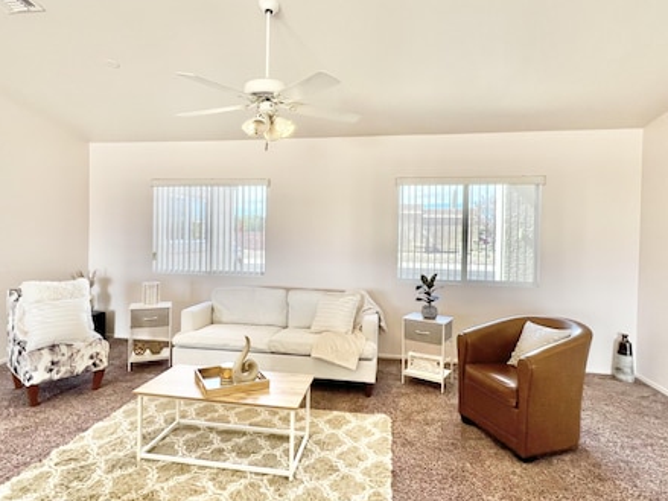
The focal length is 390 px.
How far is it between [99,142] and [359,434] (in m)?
4.82

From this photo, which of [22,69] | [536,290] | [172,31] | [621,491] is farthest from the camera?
[536,290]

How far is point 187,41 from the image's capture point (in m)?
2.91

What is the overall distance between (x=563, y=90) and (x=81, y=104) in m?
4.77

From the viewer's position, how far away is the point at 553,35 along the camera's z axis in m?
2.69

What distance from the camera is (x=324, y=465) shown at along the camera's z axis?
2.47 m

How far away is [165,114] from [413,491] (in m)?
4.14

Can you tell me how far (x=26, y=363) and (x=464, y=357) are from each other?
352 centimetres

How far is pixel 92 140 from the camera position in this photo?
4.99m

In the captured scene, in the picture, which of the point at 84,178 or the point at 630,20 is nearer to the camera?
the point at 630,20

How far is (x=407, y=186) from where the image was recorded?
4472 millimetres

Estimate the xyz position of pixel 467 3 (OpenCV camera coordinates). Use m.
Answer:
(0.85, -1.58, 2.43)

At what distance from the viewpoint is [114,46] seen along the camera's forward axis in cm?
303

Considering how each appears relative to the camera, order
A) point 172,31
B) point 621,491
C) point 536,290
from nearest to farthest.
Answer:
1. point 621,491
2. point 172,31
3. point 536,290

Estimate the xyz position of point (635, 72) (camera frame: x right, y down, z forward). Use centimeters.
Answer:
(239, -142, 307)

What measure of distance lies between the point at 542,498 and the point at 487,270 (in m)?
2.50

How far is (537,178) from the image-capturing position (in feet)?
13.7

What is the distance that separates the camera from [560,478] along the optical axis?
2410 mm

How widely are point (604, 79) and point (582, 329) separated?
6.83 feet

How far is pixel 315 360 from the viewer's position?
142 inches

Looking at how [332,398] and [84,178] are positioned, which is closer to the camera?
[332,398]

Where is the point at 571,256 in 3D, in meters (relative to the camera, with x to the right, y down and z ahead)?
(2.56, 0.05, 4.23)

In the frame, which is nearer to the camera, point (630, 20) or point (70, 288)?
point (630, 20)
